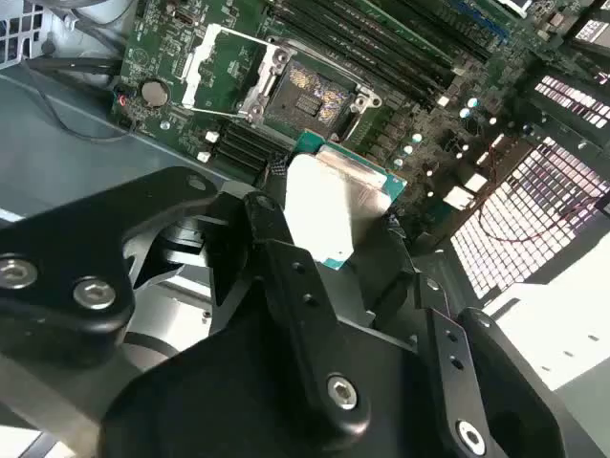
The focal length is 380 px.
From the camera, how far is the cpu cover at (224, 61)?
(A) 290 millimeters
(B) 201 millimeters
-> (A) 290 millimeters
Checking: how far is point (327, 106) from my camera right now?
(A) 175 millimeters
(B) 58 millimeters
(C) 304 millimeters
(D) 101 millimeters
-> (C) 304 millimeters
Please tell me the depth of point (517, 121) as seen from the camera.
(A) 141 millimeters
(B) 308 millimeters
(C) 209 millimeters
-> (B) 308 millimeters
Can you tell how far point (337, 23) is from the camera?
(A) 271 millimeters
(B) 127 millimeters
-> (A) 271 millimeters
I'd like to know the distance between the cpu cover at (224, 61) and point (232, 173).
(A) 40 millimeters
(B) 96 millimeters
(C) 62 millimeters
-> (B) 96 millimeters
